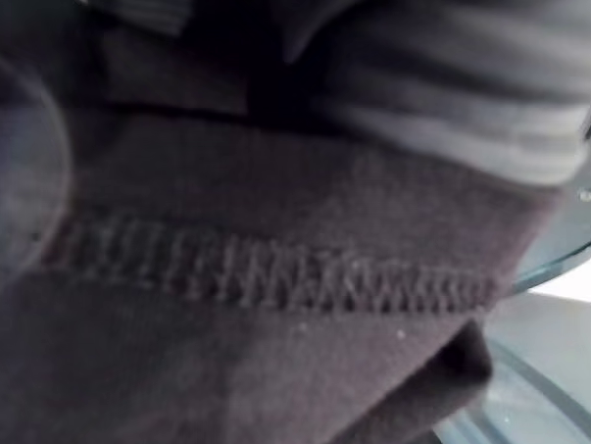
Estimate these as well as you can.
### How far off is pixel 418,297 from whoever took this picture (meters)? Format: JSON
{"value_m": 0.060}

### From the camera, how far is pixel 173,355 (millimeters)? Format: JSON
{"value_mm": 51}

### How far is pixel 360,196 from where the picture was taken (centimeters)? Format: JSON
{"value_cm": 5.6}

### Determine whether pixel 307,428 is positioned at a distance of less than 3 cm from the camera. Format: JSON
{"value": false}

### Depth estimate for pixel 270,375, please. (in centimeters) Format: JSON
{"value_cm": 5.5}

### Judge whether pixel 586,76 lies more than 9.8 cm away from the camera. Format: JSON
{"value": false}

